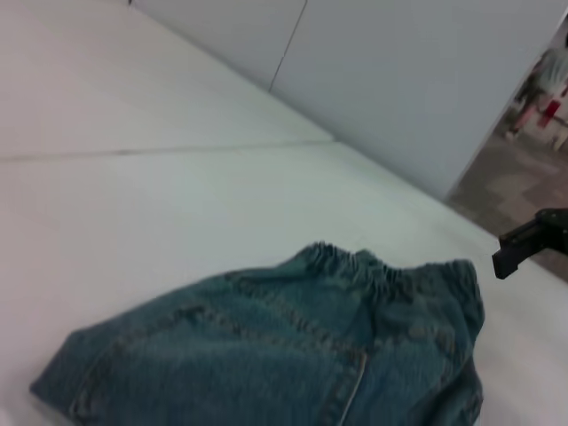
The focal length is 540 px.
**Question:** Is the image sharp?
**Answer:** No, it's soft and somewhat blurry

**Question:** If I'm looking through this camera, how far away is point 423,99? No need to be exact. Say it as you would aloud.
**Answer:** Eight hundred thirty-four millimetres

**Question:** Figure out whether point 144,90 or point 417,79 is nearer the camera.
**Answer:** Point 144,90

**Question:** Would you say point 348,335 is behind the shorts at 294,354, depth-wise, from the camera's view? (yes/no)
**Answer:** Yes

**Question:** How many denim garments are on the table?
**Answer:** One

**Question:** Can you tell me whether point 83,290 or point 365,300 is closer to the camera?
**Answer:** Point 83,290

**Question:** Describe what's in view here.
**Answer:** A blue denim garment with a gathered waistband lies on a white surface, with a dark gripper tip at the right edge and a blurry background beyond.

